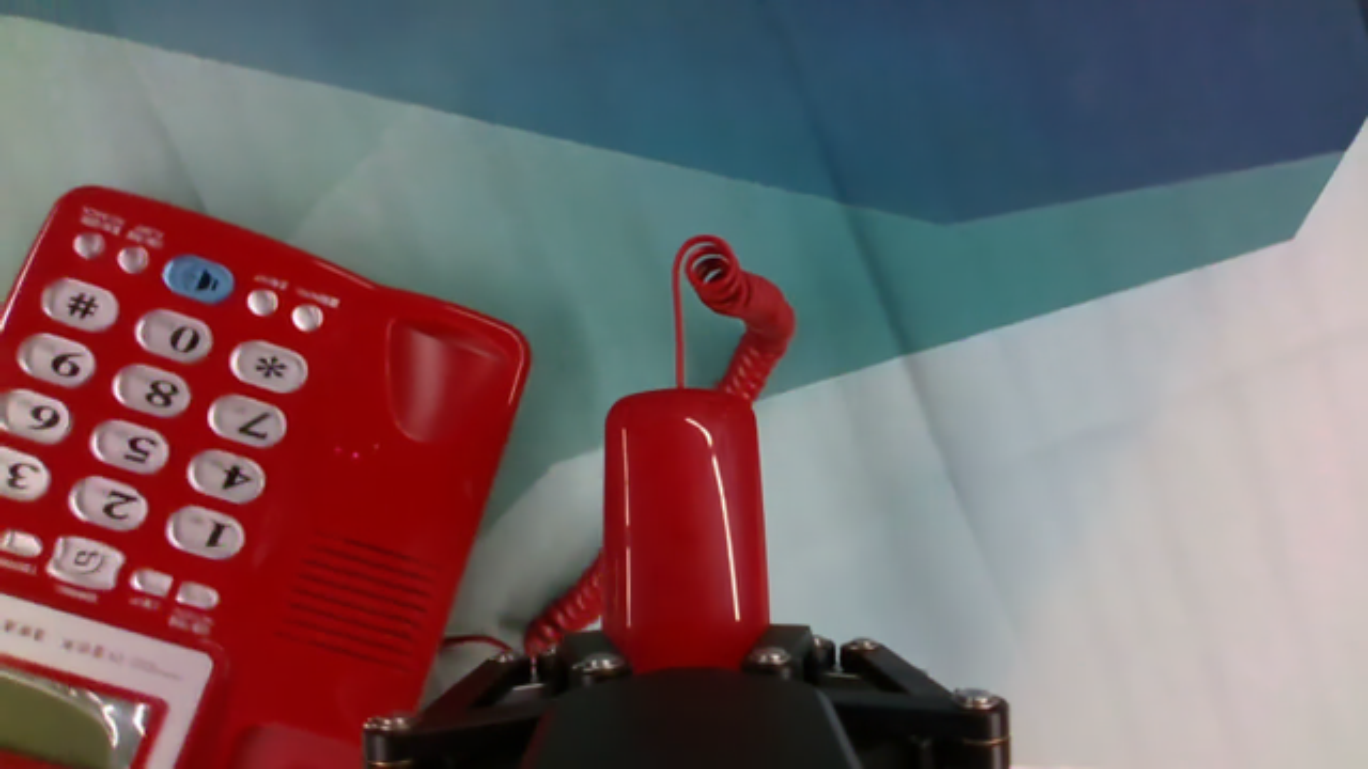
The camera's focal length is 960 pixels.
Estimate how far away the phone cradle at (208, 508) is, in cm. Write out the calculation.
Real size ≈ 15.4 cm
Endpoints: (134, 727), (297, 251)
Size in the image = sqrt((297 - 134)^2 + (727 - 251)^2) = 503 px
Depth = focal length * real size / size in the image = 960 * 15.4 / 503 = 29.4 cm
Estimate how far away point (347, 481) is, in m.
0.311
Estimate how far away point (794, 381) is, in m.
0.359
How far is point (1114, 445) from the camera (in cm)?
37.2
